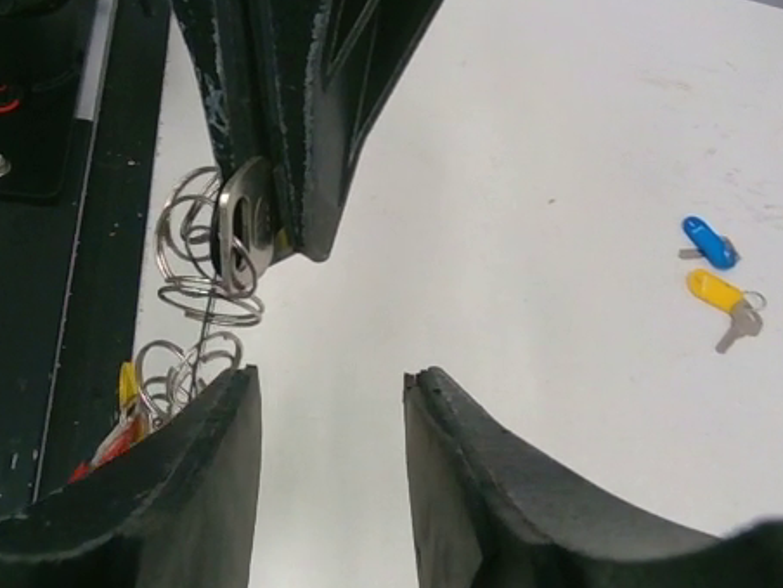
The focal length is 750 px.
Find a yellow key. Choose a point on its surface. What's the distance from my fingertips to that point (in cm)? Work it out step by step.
Where the fingertips would meet: pixel (332, 385), depth: about 14.9 cm
Yellow key: pixel (712, 288), depth: about 53.1 cm
Forward = object depth - fingertip depth = 53.1 - 14.9 = 38.2 cm
Right of the fingertips: about 26.8 cm
Down from the fingertips: about -2.3 cm
Total distance = sqrt(forward^2 + right^2 + down^2) = sqrt(38.2^2 + 26.8^2 + (-2.3)^2) = 46.7 cm
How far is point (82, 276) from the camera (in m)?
0.408
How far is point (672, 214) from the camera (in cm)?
56.0
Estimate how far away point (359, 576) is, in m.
0.371
